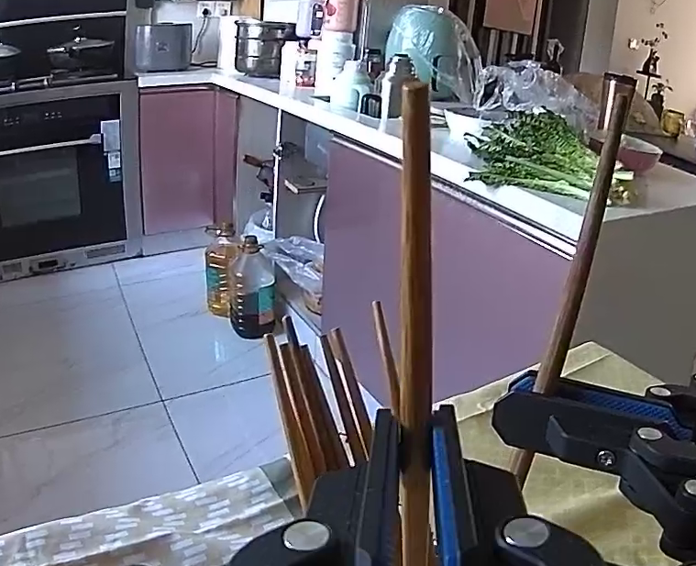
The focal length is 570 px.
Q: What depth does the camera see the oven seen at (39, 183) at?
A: 208 centimetres
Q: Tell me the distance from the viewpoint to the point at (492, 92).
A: 124 centimetres
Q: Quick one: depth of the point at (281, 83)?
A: 196 centimetres
